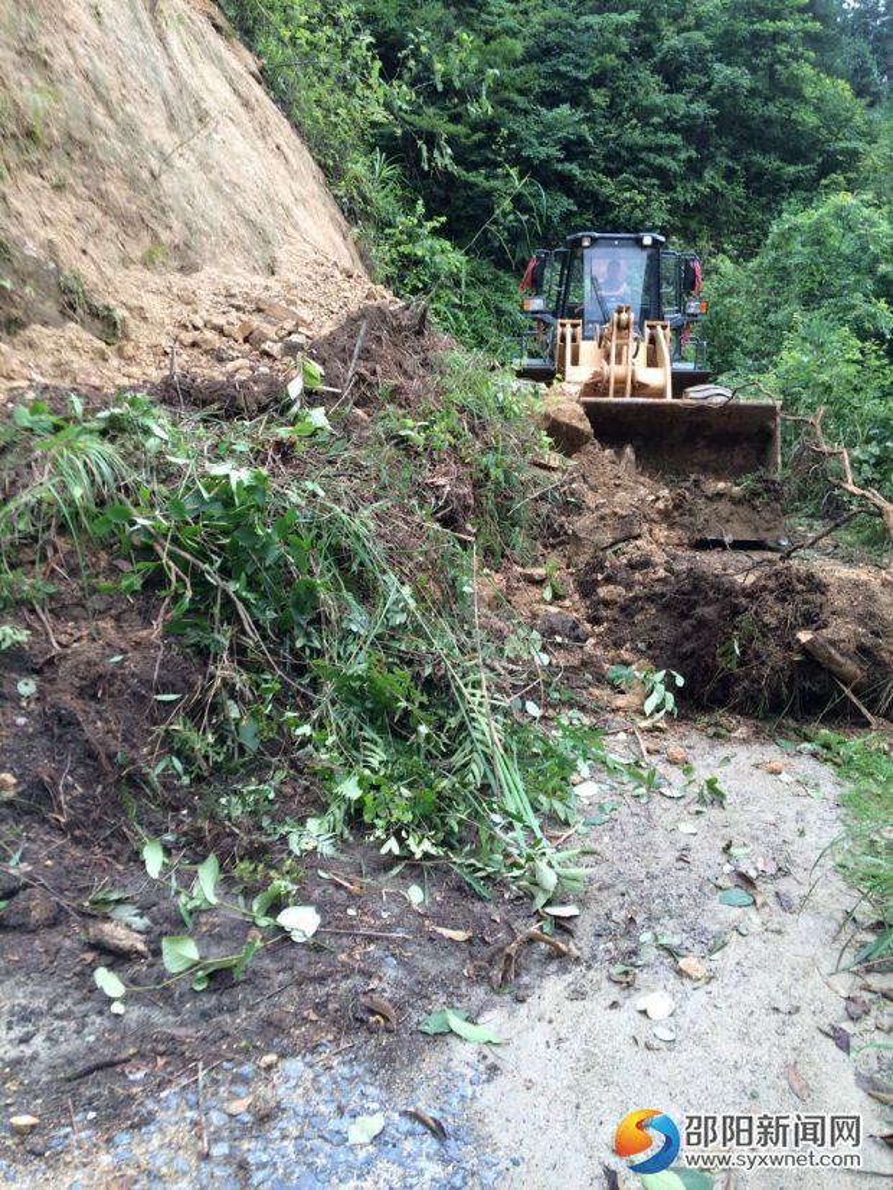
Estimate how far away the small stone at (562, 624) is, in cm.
519.5
